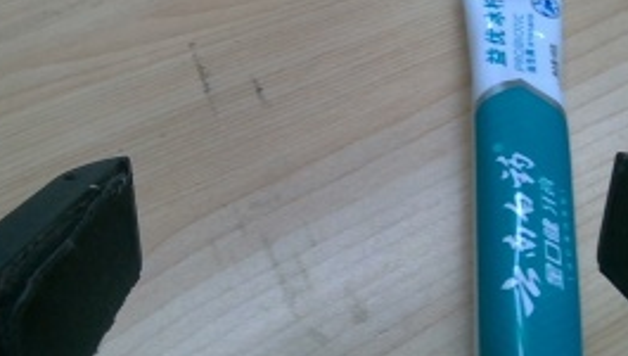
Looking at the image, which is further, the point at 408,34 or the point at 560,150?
the point at 408,34

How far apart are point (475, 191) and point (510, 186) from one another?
0.013 meters

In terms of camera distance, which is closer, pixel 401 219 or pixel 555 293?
pixel 555 293

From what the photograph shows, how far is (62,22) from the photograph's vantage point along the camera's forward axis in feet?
0.809

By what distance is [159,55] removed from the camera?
23.4 cm

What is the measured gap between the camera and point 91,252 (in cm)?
7.8

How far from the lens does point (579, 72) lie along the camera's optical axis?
0.689ft

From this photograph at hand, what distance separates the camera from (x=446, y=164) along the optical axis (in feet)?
0.661

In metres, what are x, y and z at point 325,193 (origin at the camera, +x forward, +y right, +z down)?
(0.202, 0.005, 0.006)

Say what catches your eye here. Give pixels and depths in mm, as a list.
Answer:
- tube (524, 207): 167 mm

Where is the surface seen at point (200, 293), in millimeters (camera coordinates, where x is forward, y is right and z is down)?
(193, -42, 42)

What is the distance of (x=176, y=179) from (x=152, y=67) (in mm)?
58

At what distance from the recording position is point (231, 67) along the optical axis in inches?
8.98

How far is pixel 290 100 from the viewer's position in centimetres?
21.9

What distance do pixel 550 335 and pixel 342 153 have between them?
0.320 feet

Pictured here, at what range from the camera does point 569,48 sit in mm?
215

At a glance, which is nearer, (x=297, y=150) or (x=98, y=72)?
(x=297, y=150)

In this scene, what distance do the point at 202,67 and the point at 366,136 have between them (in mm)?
81
